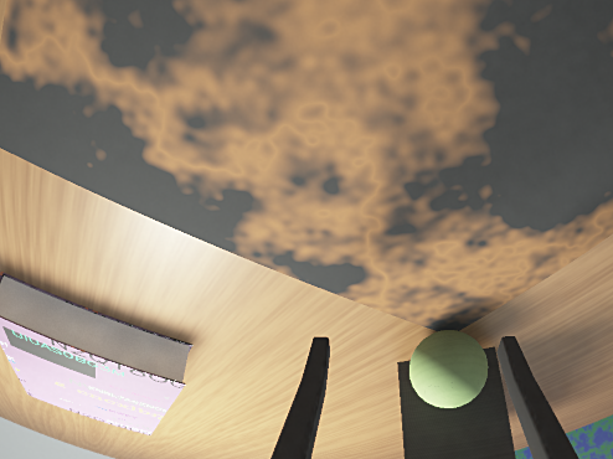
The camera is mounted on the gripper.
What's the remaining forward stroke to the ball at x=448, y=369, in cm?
1.6 centimeters.
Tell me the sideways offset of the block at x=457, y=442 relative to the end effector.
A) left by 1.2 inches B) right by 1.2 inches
B
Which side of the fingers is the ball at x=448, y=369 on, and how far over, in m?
Right by 0.020 meters.
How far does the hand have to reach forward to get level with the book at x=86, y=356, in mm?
9 millimeters.
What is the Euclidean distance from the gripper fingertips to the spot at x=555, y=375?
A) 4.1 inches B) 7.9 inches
B
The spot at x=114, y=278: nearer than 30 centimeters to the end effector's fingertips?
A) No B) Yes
B
